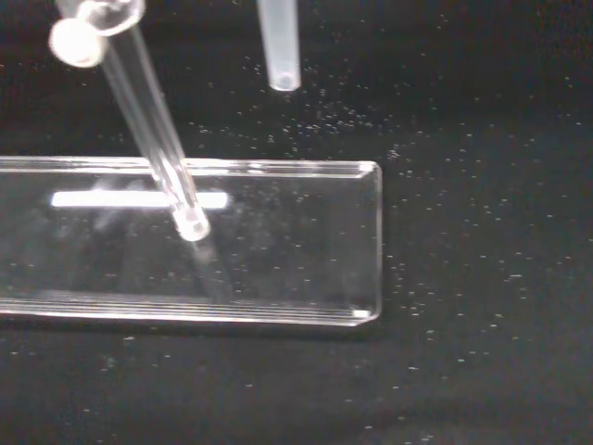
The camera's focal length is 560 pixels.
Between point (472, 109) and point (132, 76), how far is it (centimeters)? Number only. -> 22.1
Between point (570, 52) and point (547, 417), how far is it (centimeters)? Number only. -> 24.2
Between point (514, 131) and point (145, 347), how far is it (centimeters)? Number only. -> 24.2
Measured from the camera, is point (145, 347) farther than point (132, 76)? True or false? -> true
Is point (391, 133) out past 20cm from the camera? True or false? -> true
